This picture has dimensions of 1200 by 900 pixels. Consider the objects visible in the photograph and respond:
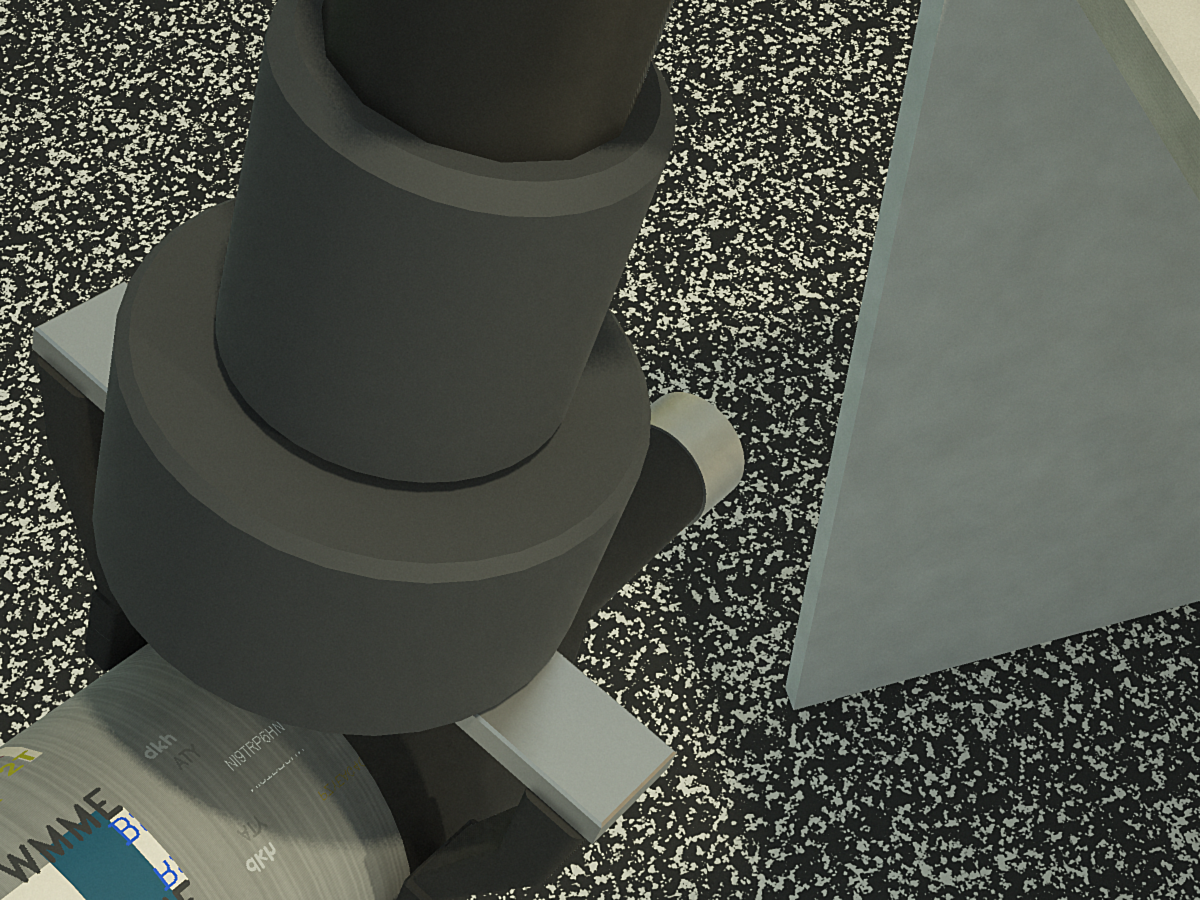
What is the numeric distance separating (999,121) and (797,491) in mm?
688

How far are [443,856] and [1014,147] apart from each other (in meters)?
0.668

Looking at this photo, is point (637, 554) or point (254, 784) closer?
point (254, 784)

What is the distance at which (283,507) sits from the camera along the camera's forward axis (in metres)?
0.247

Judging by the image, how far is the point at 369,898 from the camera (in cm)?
33.4

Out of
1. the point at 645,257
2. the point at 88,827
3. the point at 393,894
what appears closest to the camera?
the point at 88,827

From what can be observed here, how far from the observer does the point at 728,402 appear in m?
1.596

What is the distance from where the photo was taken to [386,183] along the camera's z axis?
0.215 meters

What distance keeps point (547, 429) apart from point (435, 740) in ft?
0.344

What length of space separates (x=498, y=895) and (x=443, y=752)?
1047mm

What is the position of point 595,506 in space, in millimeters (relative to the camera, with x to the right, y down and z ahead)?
(-1, 8, 263)

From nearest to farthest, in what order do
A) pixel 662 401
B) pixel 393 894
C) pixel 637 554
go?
pixel 393 894
pixel 637 554
pixel 662 401

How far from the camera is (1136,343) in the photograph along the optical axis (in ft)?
3.632

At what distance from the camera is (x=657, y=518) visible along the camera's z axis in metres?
0.427

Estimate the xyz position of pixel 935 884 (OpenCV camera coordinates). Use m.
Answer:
(0.252, 0.327, 1.359)

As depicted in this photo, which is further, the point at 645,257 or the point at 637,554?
the point at 645,257

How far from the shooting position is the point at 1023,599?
138.4 cm

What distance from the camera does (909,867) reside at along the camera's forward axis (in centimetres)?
136.6

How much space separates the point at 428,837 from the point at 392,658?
3.73 inches

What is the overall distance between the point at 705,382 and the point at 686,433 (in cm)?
117.1

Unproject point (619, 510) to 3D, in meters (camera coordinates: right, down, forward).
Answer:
(0.003, 0.009, 0.267)

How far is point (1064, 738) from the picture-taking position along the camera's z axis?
1423 millimetres
